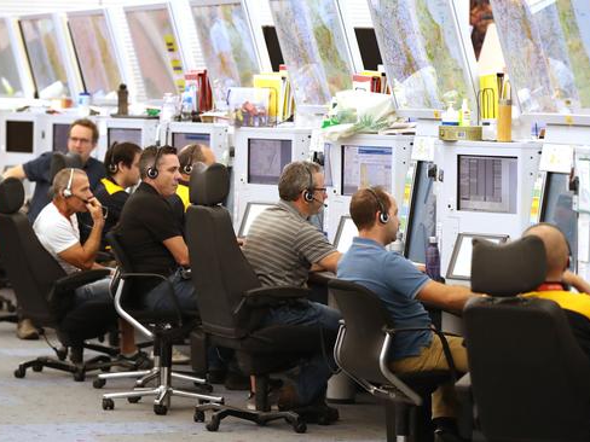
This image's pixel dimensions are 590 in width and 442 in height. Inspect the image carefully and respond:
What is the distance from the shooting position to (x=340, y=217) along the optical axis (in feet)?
45.7

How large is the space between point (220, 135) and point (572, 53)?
513 centimetres

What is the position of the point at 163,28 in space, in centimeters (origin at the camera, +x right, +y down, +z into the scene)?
(-84, -124, 1910)

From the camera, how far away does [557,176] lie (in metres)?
11.2

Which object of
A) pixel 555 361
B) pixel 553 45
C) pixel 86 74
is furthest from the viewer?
pixel 86 74

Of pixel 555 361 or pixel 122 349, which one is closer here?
pixel 555 361

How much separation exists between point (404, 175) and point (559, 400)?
14.8ft

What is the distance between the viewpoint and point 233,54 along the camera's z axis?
1697 cm

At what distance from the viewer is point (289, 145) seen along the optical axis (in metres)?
15.0

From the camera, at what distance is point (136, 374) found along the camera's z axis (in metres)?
14.1

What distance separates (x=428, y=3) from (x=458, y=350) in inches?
101

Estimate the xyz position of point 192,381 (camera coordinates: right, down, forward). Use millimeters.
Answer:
(-486, 763, 14168)

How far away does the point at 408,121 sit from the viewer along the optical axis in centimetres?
1376

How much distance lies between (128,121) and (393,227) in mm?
7390

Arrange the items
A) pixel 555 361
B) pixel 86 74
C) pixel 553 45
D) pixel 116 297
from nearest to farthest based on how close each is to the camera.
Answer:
pixel 555 361 → pixel 553 45 → pixel 116 297 → pixel 86 74

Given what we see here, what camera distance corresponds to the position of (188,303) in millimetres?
13535

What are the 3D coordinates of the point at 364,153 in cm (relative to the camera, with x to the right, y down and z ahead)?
(32, -31, 1359)

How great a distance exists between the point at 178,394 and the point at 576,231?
285 centimetres

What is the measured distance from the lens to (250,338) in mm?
12038

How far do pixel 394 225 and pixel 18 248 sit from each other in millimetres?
3528

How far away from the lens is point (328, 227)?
1406 cm

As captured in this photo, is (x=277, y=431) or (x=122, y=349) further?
(x=122, y=349)

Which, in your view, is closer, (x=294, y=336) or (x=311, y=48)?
(x=294, y=336)
